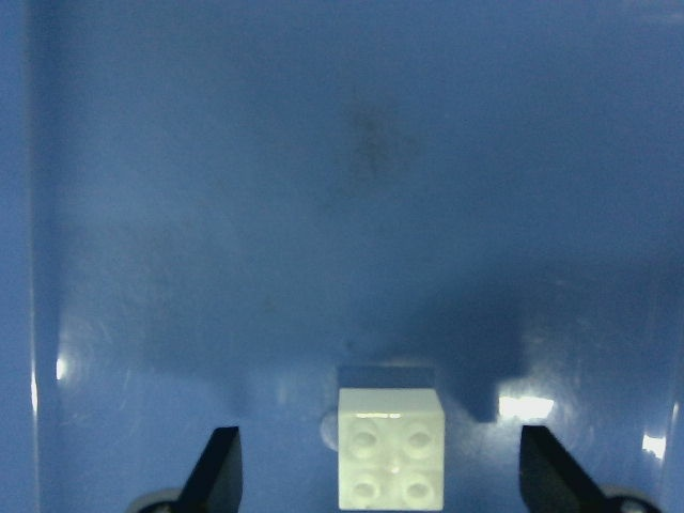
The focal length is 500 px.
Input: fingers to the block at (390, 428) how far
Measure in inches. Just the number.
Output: 0.4
